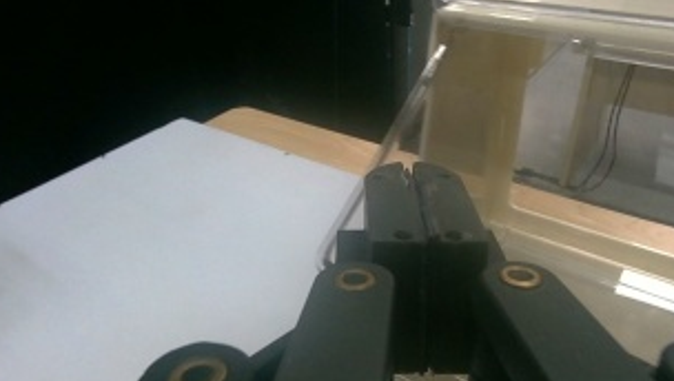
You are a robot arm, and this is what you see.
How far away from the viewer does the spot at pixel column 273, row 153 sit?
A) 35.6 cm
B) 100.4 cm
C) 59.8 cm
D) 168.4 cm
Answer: C
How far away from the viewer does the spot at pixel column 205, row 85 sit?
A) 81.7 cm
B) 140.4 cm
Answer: B
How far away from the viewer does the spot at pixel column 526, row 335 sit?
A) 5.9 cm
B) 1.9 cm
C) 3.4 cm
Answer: A
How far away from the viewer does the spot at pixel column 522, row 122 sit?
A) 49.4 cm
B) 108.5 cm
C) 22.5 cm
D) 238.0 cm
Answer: C
